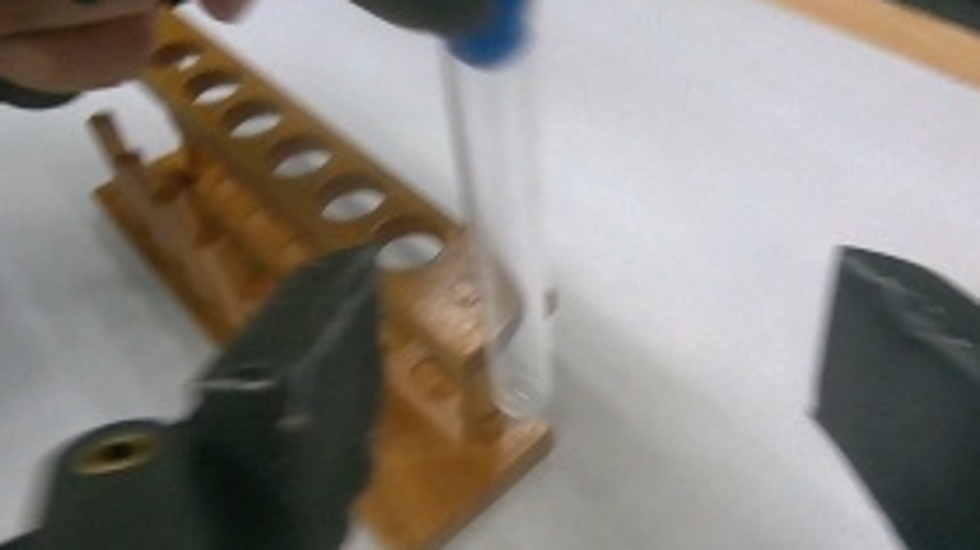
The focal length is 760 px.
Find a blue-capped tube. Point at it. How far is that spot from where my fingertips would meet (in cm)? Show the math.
Where the fingertips would meet: at (587, 302), depth ≈ 11.2 cm
Blue-capped tube: at (488, 57), depth ≈ 10.7 cm
Forward = object depth - fingertip depth = 10.7 - 11.2 = -0.5 cm
Right of the fingertips ≈ -1.4 cm
Down from the fingertips ≈ -3.5 cm
Distance = √(forward² + right² + down²) = √((-0.5)² + (-1.4)² + (-3.5)²) = 3.8 cm
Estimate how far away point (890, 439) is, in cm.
8.4
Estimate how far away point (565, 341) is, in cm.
31.1
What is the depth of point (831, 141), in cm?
39.9
